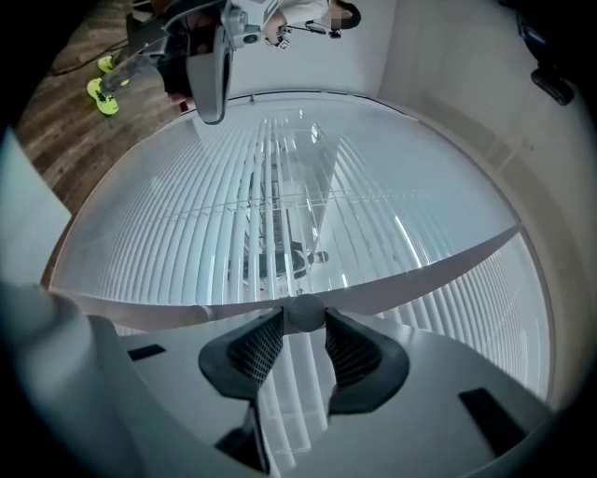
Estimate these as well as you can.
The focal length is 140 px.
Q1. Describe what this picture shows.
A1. A gripper with black textured fingers is at a round grey knob on the edge of a glossy, see-through panel with white ribbed lines, with a person and a wooden floor in the background.

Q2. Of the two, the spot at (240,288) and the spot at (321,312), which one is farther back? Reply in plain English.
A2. Measured from the camera, the farther of the spot at (240,288) and the spot at (321,312) is the spot at (240,288).

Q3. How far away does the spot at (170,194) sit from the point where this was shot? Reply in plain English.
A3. From where the picture was taken, the spot at (170,194) is about 0.243 m away.

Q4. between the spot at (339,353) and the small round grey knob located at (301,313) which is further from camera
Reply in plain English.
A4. For the spot at (339,353) versus the small round grey knob located at (301,313), the deeper object is the small round grey knob located at (301,313).

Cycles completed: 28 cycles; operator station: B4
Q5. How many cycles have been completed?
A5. 28 cycles have been completed.

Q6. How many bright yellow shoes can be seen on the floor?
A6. Two

